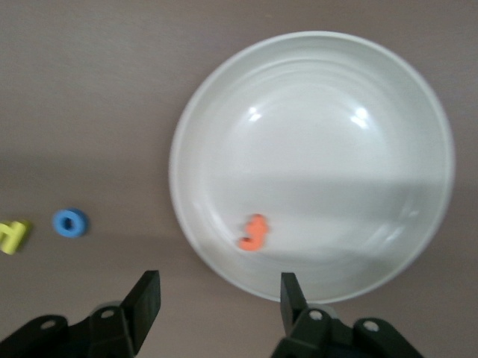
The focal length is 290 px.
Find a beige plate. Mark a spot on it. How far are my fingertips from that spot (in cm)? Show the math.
Where the fingertips would meet: pixel (221, 285), depth ~ 16.4 cm
Beige plate: pixel (337, 148), depth ~ 21.9 cm
Ahead = object depth - fingertip depth = 21.9 - 16.4 = 5.5 cm
Right of the fingertips ~ 8.4 cm
Down from the fingertips ~ -8.4 cm
Total distance = sqrt(ahead**2 + right**2 + down**2) = sqrt(5.5**2 + 8.4**2 + (-8.4)**2) = 13.1 cm
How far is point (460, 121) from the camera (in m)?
0.216
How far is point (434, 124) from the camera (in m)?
0.198
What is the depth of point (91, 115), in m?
0.233
